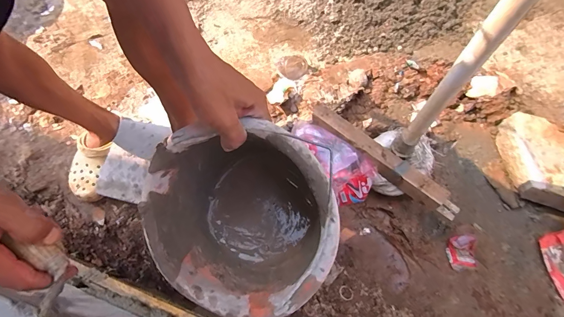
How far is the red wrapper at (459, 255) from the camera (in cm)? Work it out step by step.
Edge pixels: (461, 235), (461, 270)
Actual span ≈ 8.3 cm
Apparent span = 270 − 235 = 35 px
Focal length ≈ 320 px
Depth = focal length × actual span / apparent span = 320 × 8.3 / 35 = 75.9 cm
